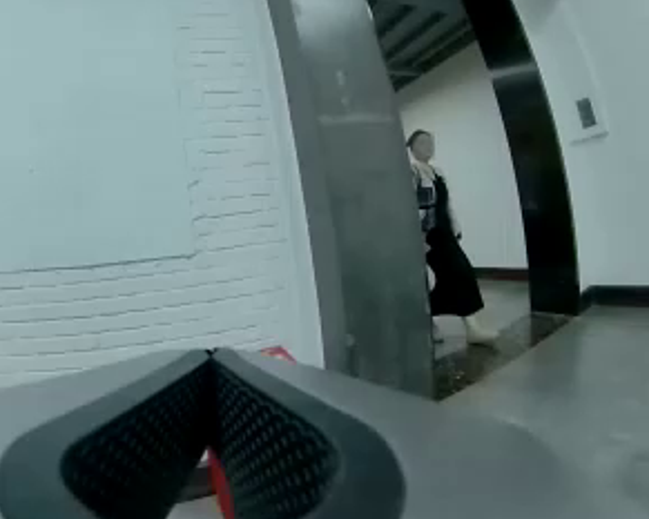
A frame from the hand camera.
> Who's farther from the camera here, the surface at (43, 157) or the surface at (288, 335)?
surface at (288, 335)
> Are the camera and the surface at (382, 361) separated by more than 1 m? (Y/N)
Y
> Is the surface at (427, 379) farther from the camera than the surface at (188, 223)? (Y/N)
Y
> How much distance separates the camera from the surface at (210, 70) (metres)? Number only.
1.15
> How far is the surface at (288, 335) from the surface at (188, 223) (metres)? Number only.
0.59
